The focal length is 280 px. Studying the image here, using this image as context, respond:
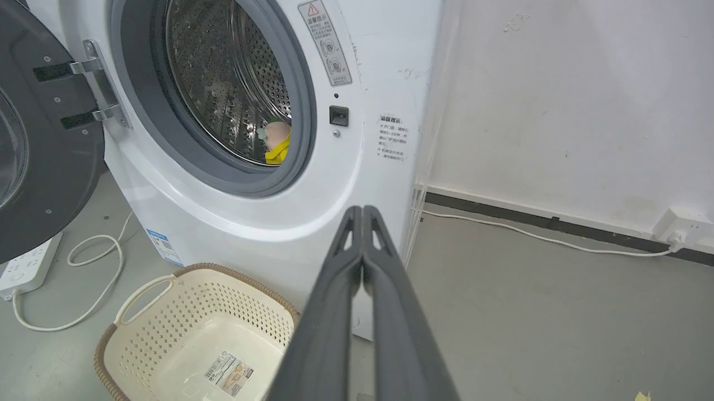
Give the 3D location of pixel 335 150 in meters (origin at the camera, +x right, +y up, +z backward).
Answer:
(-0.024, 0.060, -0.343)

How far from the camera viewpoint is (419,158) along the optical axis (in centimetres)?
29.1

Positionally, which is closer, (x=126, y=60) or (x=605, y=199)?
(x=126, y=60)

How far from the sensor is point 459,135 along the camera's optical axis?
2.618 feet

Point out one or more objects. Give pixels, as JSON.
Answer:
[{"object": "white power strip", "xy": [28, 267]}]

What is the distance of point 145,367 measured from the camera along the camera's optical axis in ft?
1.618

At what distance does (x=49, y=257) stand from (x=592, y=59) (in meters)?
1.497

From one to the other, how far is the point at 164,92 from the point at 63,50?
0.137 metres

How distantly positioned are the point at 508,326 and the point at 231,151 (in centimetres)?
70.9

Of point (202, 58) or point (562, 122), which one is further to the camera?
point (562, 122)

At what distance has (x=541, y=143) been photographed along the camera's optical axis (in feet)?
2.365

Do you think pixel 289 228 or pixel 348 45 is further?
pixel 289 228

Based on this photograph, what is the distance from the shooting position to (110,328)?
44.0cm

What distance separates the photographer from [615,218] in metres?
0.750

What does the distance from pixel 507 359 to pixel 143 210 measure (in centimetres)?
84.1

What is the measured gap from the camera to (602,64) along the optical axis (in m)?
0.593

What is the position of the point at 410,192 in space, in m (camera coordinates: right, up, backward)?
(0.065, 0.007, -0.317)

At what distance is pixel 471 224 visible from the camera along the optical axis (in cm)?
86.8
